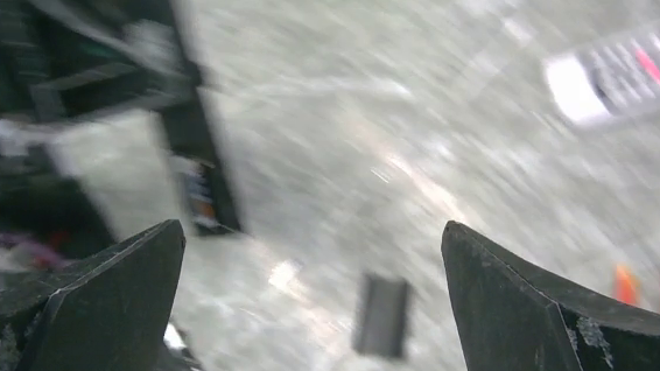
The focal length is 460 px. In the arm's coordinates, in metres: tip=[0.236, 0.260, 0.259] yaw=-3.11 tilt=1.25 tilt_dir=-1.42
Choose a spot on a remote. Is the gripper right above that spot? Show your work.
Remote: pixel (630, 75)
Spot straight below the gripper: (427, 299)
Error right in the image ≈ 0.170 m
Error up in the image ≈ 0.161 m
Image right, in the arm's axes = (cos(yaw), sin(yaw)) = (cos(-3.11), sin(-3.11)) = (-1.000, -0.032)
Image up, in the arm's axes = (-sin(yaw), cos(yaw)) = (0.032, -1.000)
Move = error right * image right + error up * image up = 0.170 * (-1.000, -0.032) + 0.161 * (0.032, -1.000) = (-0.165, -0.166) m
New position = tip + move = (0.236, 0.260) + (-0.165, -0.166) = (0.071, 0.094) m
Distance to move = sqrt((-0.165)^2 + (-0.166)^2) = 0.234 m
Lined up (within 0.02 m)? 0.234 >= 0.02, so no
